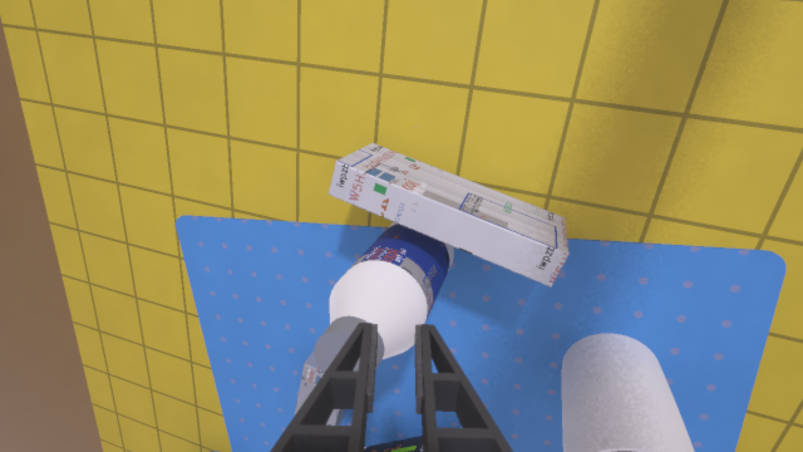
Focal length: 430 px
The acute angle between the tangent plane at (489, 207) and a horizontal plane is 90 deg.
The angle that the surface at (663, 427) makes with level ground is 90 deg.
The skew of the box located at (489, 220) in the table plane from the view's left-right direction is 17 deg.
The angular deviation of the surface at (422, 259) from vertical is 0 deg.
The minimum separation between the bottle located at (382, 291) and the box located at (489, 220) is 0.015 meters.
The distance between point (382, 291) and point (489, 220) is 0.068 meters.
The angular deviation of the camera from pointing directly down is 27 deg.
